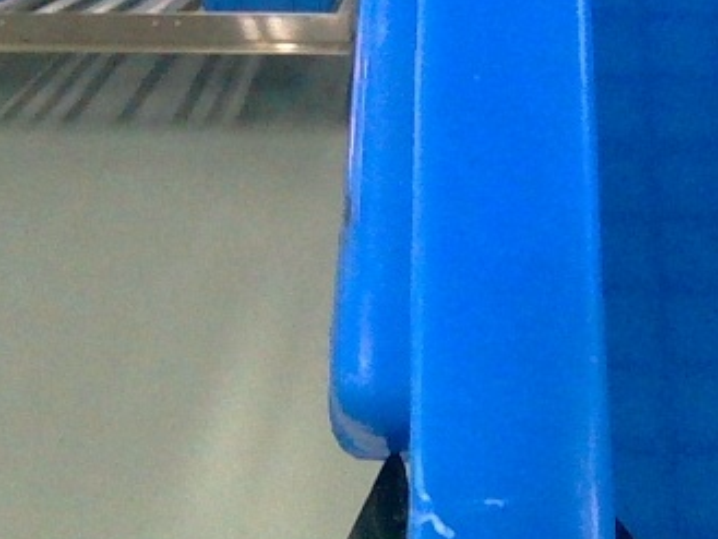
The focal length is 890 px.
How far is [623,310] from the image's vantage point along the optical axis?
23.1 cm

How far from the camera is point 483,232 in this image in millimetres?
69

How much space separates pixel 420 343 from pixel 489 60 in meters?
0.025

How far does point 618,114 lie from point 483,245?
0.197 m

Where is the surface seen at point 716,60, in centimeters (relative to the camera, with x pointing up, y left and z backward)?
(6.1, -10.4, -25.4)

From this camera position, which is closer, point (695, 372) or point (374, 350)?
point (374, 350)

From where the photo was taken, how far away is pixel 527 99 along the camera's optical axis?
0.072 m

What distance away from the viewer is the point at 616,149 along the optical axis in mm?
246

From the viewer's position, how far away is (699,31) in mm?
256

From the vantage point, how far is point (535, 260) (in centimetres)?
6.8

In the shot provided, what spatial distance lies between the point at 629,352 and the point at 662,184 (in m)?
0.050

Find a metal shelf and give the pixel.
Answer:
(16, 31)

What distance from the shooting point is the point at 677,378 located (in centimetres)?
22.5

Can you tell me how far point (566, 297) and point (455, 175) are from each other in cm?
1.3

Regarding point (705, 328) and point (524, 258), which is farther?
point (705, 328)

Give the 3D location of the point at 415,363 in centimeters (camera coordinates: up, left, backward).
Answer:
(-0.7, -0.4, -6.7)

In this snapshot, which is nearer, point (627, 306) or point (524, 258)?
point (524, 258)

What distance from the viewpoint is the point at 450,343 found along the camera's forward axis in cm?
6.7
